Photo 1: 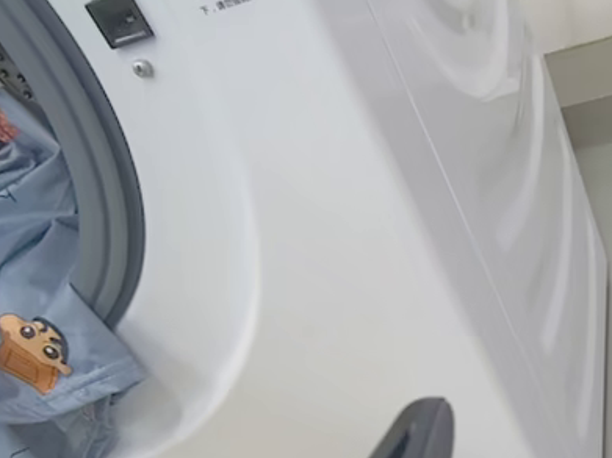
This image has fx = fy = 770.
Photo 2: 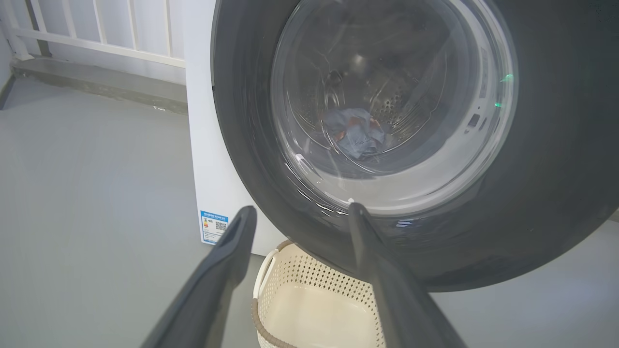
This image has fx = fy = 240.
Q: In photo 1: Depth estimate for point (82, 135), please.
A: 0.411 m
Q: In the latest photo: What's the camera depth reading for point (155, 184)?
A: 0.707 m
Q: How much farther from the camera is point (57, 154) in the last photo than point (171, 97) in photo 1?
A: 0.329 m
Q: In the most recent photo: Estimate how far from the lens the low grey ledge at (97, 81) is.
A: 1.032 m
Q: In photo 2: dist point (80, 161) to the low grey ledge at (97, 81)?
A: 0.553 m
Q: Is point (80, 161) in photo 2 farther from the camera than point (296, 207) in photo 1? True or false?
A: True
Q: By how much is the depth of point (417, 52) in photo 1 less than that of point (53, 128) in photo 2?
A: 0.423 m
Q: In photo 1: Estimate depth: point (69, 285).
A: 0.468 m
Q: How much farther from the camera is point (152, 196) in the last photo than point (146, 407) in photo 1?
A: 0.164 m
